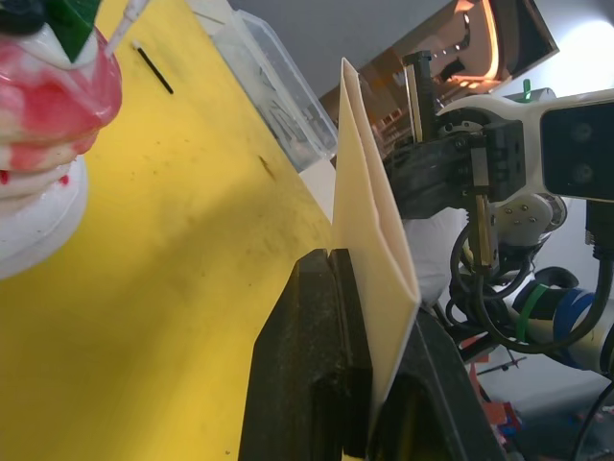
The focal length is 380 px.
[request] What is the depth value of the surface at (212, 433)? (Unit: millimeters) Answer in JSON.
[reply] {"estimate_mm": 181}
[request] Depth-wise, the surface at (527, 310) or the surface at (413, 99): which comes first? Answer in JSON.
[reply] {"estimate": "surface at (413, 99)"}
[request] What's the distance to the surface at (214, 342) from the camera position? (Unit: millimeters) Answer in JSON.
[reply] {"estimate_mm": 212}
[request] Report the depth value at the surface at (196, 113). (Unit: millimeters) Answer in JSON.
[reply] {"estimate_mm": 328}
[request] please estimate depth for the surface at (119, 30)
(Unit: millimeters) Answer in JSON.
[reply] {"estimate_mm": 142}
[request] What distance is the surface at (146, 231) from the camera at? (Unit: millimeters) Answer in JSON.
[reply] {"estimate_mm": 210}
